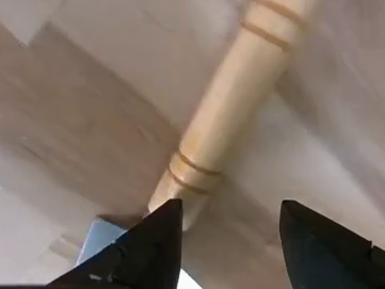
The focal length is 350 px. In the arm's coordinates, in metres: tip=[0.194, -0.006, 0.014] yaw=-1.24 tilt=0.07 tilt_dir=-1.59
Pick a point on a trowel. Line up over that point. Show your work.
Trowel: pixel (231, 111)
Where the gripper would land: (230, 191)
Error right in the image ≈ -0.002 m
Error up in the image ≈ 0.032 m
Image right, in the arm's axes = (cos(yaw), sin(yaw)) = (cos(-1.24), sin(-1.24)) = (0.325, -0.946)
Image up, in the arm's axes = (-sin(yaw), cos(yaw)) = (0.946, 0.325)
Move = error right × image right + error up × image up = -0.002 × (0.325, -0.946) + 0.032 × (0.946, 0.325) = (0.030, 0.012) m
Goal = tip + move = (0.194, -0.006) + (0.030, 0.012) = (0.224, 0.006) m
Length of the move = √(0.030² + 0.012²) = 0.032 m
Lined up already (within 0.02 m)? 0.032 ≥ 0.02, so no
